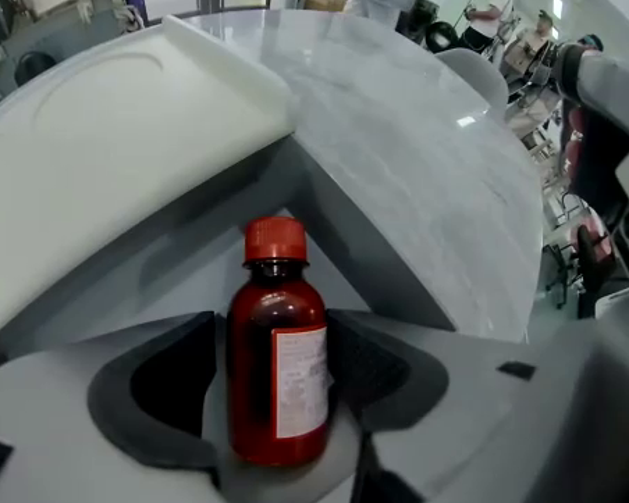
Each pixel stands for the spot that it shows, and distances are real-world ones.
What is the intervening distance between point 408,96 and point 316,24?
0.267m

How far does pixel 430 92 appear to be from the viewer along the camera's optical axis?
29.8cm

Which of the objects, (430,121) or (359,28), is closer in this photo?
(430,121)

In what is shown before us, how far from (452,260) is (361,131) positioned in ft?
0.513

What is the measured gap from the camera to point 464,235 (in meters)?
0.204

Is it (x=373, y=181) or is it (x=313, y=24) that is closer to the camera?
(x=373, y=181)

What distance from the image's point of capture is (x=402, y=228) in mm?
179

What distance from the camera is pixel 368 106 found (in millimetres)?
221

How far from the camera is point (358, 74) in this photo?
24.5cm

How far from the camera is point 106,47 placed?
0.124 meters

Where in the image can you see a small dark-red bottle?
(277,370)

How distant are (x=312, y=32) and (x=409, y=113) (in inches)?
9.80

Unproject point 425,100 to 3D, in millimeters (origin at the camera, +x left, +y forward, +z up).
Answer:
(-191, 277, 231)

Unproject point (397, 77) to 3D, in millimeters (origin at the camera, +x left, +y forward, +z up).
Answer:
(-156, 280, 283)

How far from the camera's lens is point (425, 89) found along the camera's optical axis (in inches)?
11.64

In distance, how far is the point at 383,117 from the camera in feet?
0.731

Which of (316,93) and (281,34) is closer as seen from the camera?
(316,93)

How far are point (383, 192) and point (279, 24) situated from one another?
0.387 m
